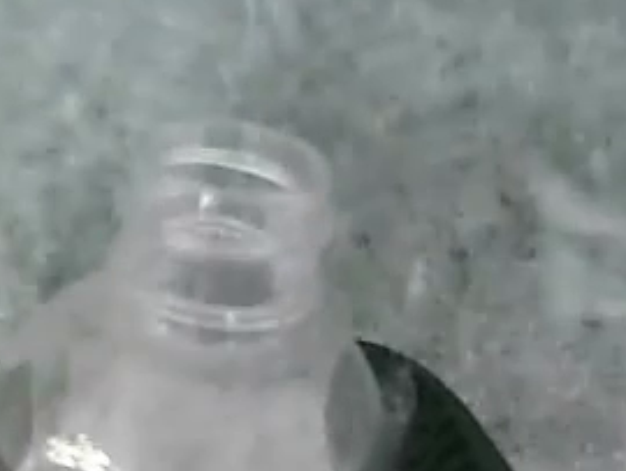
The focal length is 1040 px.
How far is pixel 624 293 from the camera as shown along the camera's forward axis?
135 mm

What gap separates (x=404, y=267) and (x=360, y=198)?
0.01 meters

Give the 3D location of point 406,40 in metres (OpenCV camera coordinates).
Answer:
(0.011, -0.022, 0.121)

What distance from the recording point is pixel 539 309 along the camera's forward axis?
135 millimetres

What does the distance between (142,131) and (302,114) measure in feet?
0.06

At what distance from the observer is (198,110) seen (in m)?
0.12

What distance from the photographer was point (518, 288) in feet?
0.44

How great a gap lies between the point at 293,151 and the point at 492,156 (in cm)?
2.4

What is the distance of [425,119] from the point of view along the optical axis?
4.88 inches

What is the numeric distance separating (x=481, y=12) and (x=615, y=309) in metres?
0.04

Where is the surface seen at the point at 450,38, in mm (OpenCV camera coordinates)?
(16, -23, 121)

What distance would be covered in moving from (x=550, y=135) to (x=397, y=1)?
2.5 cm

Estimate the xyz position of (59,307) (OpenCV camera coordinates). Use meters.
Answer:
(-0.030, 0.009, 0.122)

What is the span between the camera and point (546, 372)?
5.44 inches

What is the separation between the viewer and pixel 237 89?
0.12 metres

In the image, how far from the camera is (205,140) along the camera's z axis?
121mm

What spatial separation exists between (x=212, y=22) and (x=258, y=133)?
0.01 meters

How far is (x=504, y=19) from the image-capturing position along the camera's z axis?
122 mm
